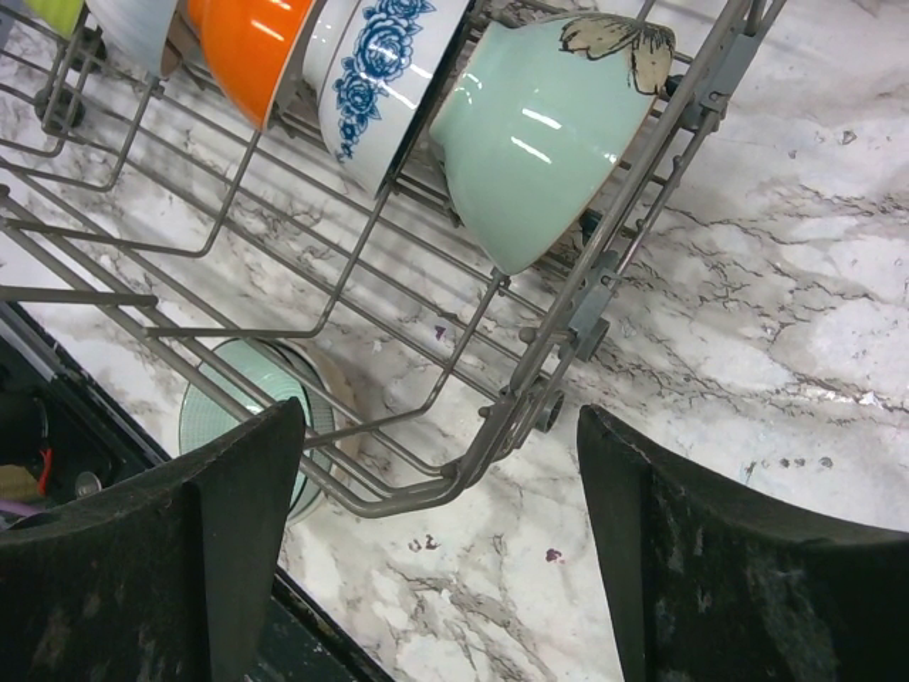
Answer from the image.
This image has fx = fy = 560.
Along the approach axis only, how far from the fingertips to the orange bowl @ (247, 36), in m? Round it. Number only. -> 0.20
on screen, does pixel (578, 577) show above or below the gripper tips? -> below
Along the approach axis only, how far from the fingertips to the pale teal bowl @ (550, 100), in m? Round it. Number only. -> 0.11
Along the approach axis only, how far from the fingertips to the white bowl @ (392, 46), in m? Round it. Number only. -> 0.16
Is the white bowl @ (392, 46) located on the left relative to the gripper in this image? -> yes
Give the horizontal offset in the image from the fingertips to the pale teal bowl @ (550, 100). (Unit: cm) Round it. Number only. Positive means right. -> +4
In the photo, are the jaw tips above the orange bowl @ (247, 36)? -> no
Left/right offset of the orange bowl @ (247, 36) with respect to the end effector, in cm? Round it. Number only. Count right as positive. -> -9
